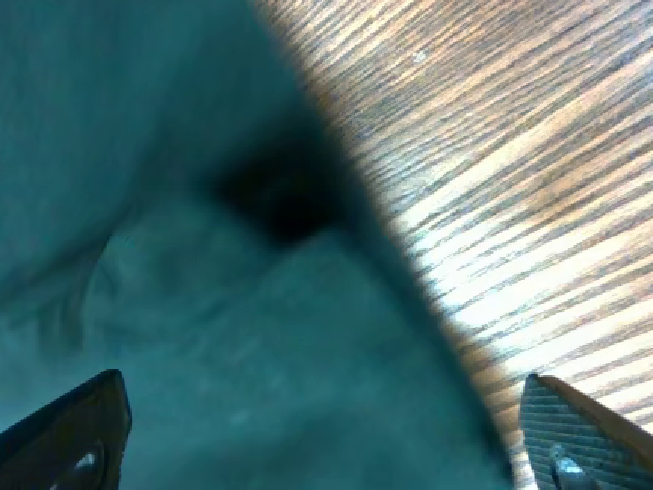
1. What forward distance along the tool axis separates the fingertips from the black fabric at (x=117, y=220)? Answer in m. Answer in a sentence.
That'd be 0.058 metres.
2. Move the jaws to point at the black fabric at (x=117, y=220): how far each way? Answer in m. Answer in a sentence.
Move 0.064 metres to the left and 0.011 metres up.
